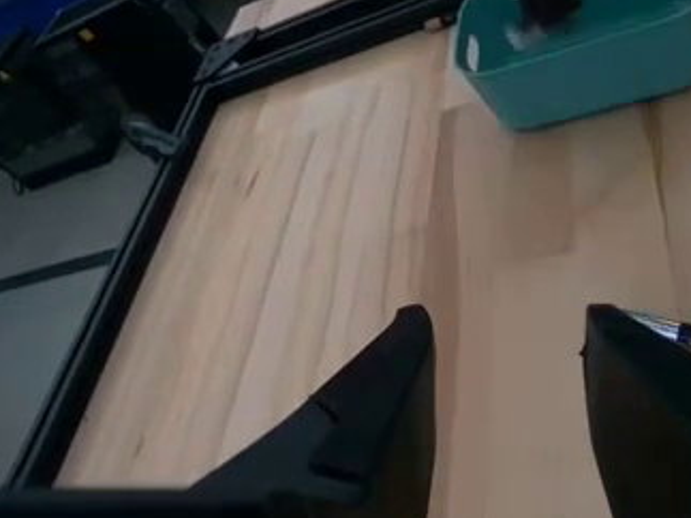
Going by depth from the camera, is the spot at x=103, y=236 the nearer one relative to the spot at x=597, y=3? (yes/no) No.
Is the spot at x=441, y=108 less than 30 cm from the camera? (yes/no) No.
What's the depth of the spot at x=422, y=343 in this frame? The picture puts the spot at x=422, y=343 at a depth of 9.1 cm.
